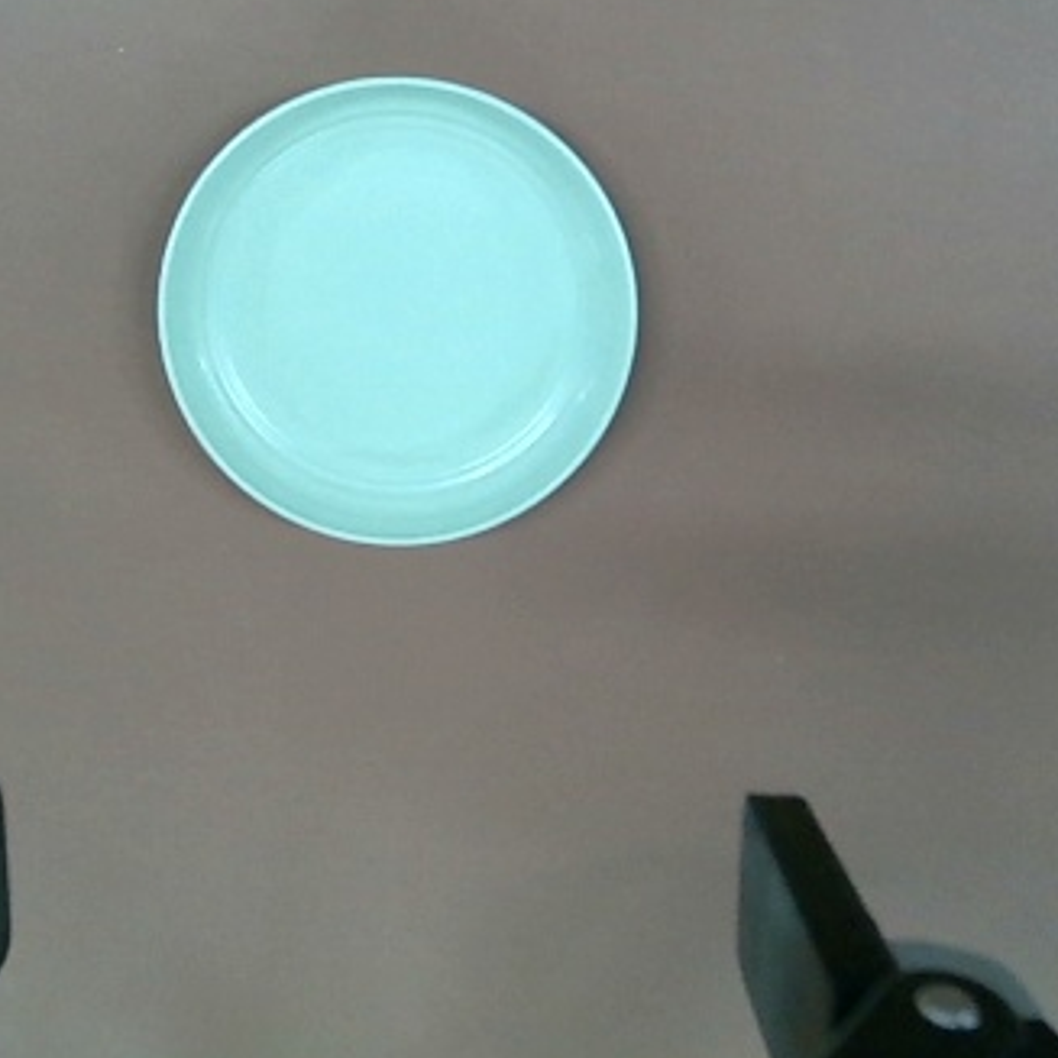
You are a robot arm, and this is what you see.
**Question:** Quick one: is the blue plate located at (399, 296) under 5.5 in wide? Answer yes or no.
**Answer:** no

